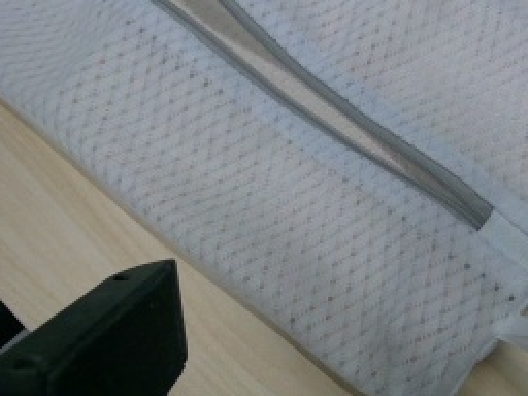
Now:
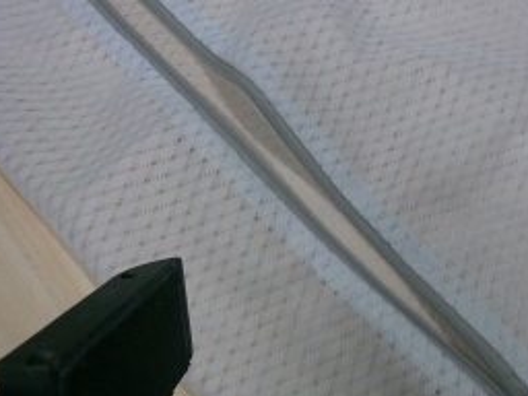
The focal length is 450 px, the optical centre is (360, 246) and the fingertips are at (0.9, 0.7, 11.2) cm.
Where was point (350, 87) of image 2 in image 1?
out of view
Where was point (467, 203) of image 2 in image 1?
[417, 53]
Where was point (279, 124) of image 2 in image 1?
[231, 5]
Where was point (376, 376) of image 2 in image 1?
[347, 215]
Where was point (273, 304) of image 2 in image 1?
[246, 167]
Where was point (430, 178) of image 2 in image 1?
[378, 35]
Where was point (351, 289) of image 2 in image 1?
[315, 144]
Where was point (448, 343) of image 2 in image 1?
[410, 176]
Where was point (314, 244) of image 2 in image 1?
[277, 109]
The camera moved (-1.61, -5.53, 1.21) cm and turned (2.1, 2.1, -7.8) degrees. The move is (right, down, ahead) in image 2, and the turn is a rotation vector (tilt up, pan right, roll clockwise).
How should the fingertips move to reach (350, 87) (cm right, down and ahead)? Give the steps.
In image 1: out of view, so can't triangulate
Estimated depth ≈ 19.4 cm
Right of the camera = (x - centre x) · depth / focal length = (350 - 360) · 19.4 / 450 = -0.4 cm
Down from the camera = (y - centre y) · depth / focal length = (87 - 246) · 19.4 / 450 = -6.9 cm
From the fingertips = (right, down, depth) - fingertips = (-0.4, -6.9, 19.4) - (0.9, 0.7, 11.2) = (-1.3, -7.6, 8.2) cm
Between the fingers? no
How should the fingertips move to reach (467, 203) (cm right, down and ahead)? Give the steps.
In image 1: (417, 53)
Lens distortion: small
With the camera's turn undone = (417, 53) rotated by (-2.1, -2.1, 7.8) degrees = (424, 81)
Disparity in y = 81 - 203 = -122 px
Pixels from centre = 81 - 246 = -165 px
Depth = (focal length · move down - pixels from centre · move ahead) / disparity = (450 · (-5.53) - (-165) · 1.21) / (-122) = (-2488.5 - (-199.65)) / (-122) = -2288.85 / (-122) = 18.8 cm
Right of the camera = (x - centre x) · depth / focal length = (467 - 360) · 18.8 / 450 = 4.5 cm
Down from the camera = (y - centre y) · depth / focal length = (203 - 246) · 18.8 / 450 = -1.8 cm
From the fingertips = (right, down, depth) - fingertips = (4.5, -1.8, 18.8) - (0.9, 0.7, 11.2) = (3.6, -2.5, 7.6) cm
Between the fingers? no
